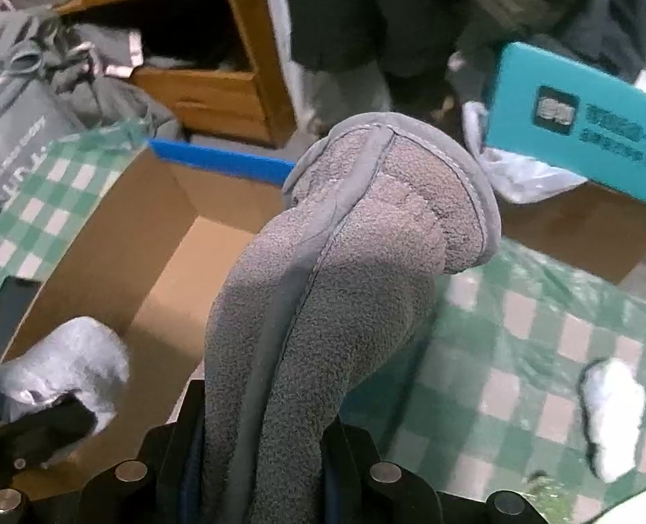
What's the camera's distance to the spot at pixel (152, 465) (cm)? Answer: 7.3
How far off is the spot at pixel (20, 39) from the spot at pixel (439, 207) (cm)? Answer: 91.5
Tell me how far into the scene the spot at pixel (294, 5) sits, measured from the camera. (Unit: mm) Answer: 487
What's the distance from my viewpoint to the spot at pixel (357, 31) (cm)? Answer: 49.3
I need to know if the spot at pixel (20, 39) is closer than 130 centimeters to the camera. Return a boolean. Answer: True
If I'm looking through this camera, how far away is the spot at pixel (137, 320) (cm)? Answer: 36.1
